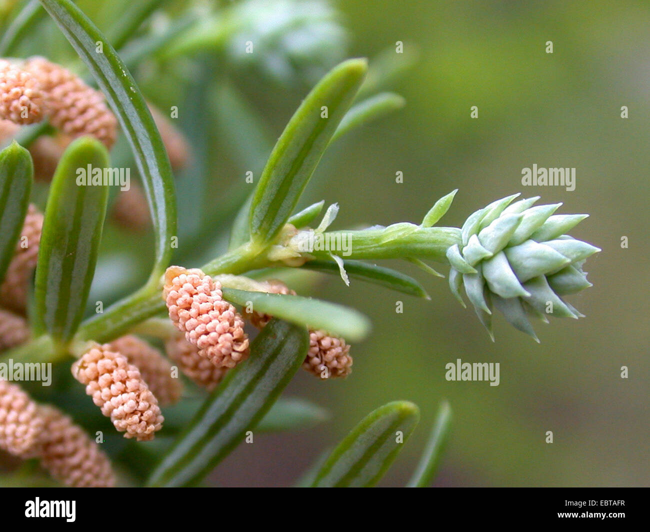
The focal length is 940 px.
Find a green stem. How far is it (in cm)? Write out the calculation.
Position in the image: (136, 309)
Edges: (15, 359), (264, 250)
Span in pixels = √((264 - 15)² + (359 - 250)²) = 272 px
Actual span ≈ 2.1 cm
Depth = focal length × actual span / span in pixels = 940 × 2.1 / 272 = 7.3 cm
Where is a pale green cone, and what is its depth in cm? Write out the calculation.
Position in the image: (519, 262)
Edges: (448, 259), (598, 250)
Span in pixels = √((598 - 448)² + (259 - 250)²) = 150 px
Actual span ≈ 1.1 cm
Depth = focal length × actual span / span in pixels = 940 × 1.1 / 150 = 6.9 cm
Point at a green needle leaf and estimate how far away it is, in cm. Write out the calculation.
Position in the image: (71, 240)
Edges: (55, 338), (86, 137)
Span in pixels = √((86 - 55)² + (338 - 137)²) = 203 px
Actual span ≈ 1.5 cm
Depth = focal length × actual span / span in pixels = 940 × 1.5 / 203 = 6.9 cm
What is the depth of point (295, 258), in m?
0.072
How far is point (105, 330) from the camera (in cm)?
7.5
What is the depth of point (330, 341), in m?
0.070
